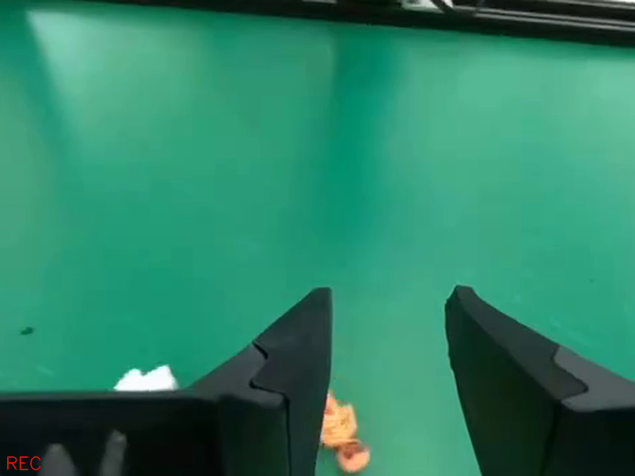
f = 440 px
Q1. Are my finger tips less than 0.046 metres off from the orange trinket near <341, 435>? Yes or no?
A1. No

